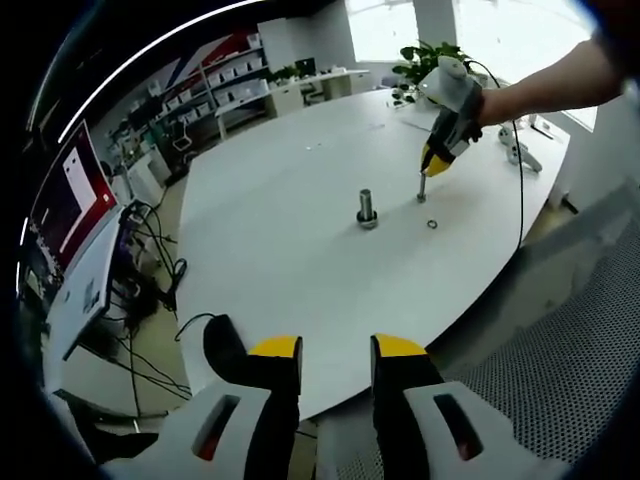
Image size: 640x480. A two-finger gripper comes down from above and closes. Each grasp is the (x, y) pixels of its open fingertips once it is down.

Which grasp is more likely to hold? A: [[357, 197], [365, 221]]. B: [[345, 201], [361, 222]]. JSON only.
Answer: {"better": "A", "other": "slips"}

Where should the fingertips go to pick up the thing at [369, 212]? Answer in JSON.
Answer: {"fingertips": [[356, 208], [376, 209]]}

